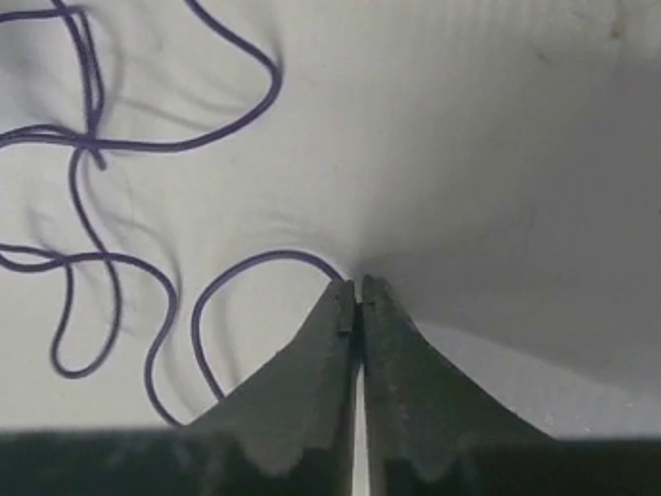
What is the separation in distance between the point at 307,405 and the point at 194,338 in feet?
0.35

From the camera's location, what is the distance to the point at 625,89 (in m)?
0.11

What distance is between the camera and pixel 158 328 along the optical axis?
19.5cm

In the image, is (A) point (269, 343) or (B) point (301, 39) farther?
(A) point (269, 343)

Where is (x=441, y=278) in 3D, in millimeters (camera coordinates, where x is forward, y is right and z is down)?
(144, 21, 6)

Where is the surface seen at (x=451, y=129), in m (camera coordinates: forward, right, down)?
(0.133, 0.022, -0.021)

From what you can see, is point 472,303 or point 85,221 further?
point 85,221

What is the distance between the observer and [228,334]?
0.592ft

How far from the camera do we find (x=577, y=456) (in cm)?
3.3

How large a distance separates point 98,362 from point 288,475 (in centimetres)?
18.5

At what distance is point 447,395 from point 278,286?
84 millimetres

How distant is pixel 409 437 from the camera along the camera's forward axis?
7.4 cm

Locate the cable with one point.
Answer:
(135, 138)

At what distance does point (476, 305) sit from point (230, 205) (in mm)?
60

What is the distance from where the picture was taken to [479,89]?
12.7 cm

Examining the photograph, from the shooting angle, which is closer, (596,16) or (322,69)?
(596,16)

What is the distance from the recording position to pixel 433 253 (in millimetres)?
143

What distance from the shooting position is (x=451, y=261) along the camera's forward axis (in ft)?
0.46
